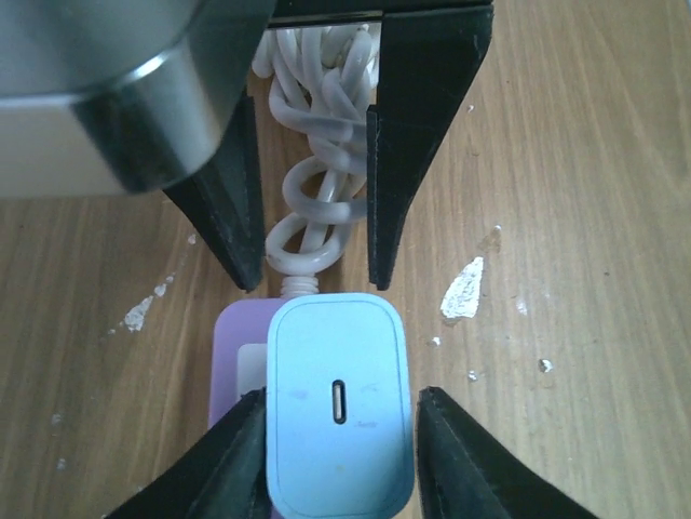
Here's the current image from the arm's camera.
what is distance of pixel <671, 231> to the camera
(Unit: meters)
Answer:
0.176 m
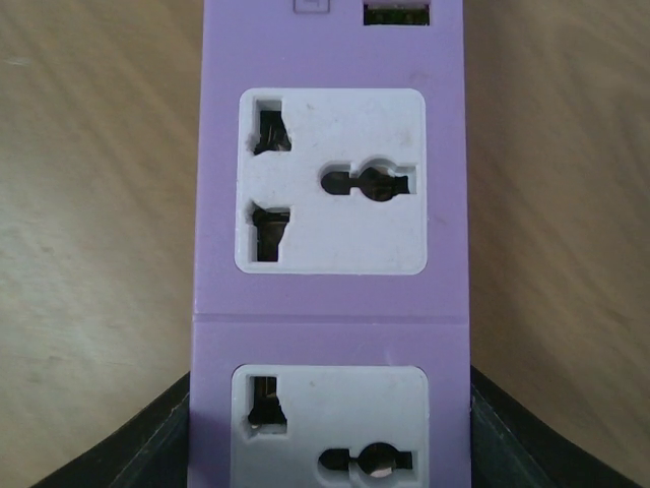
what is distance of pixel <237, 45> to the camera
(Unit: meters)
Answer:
0.074 m
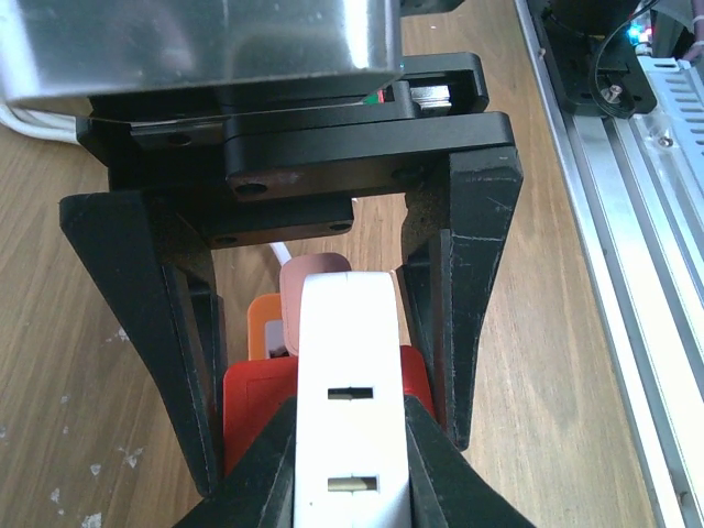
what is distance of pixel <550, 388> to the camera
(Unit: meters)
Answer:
0.221 m
